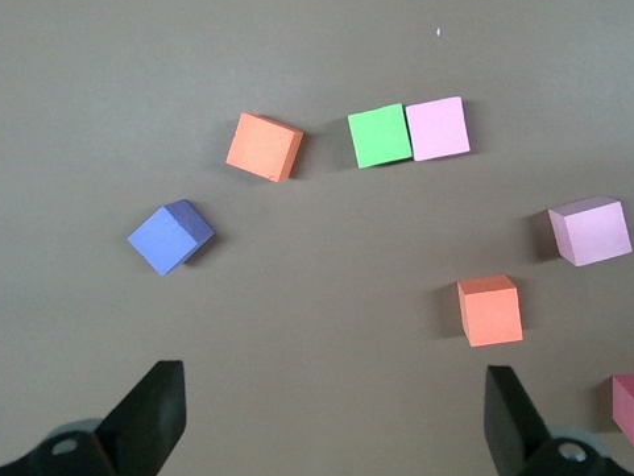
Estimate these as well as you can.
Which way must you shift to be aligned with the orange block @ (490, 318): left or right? right
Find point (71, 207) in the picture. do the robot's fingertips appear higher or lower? lower
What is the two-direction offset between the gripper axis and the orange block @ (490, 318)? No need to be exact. 149 mm right and 110 mm down
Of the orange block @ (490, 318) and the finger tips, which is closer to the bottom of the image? the finger tips
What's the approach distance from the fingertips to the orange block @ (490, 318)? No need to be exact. about 408 mm
